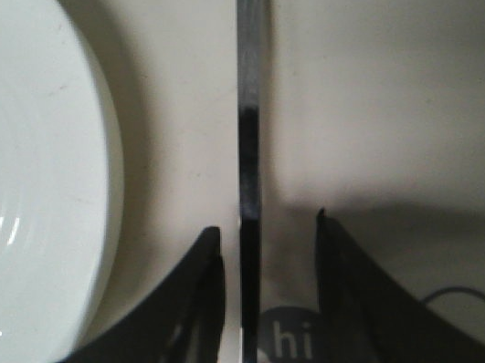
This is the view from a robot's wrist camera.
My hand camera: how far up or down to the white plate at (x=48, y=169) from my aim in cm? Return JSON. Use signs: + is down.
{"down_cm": -0.4}
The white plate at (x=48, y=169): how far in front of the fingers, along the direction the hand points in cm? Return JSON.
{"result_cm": 4.6}
